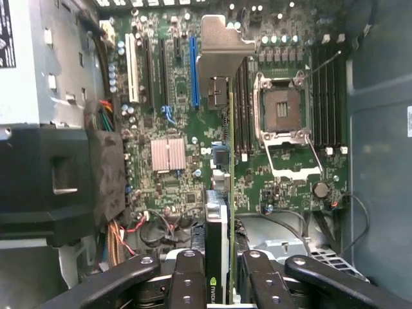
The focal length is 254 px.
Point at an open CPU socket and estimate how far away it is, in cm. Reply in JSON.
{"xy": [283, 109], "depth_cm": 34.5}
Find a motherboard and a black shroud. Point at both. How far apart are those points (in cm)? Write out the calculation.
Motherboard: pixel (167, 116), depth ≈ 32.8 cm
Black shroud: pixel (51, 180), depth ≈ 20.4 cm
Gap in the image plane ≈ 10.5 cm
Depth gap = 32.8 - 20.4 = 12.4 cm
Straight-line distance = √(gap in the image plane² + depth gap²) = √(10.5² + 12.4²) = 16.2 cm
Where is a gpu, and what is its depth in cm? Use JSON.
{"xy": [219, 222], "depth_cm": 12.2}
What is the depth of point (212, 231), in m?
0.121
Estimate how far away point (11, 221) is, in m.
0.203
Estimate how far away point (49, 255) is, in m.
0.239
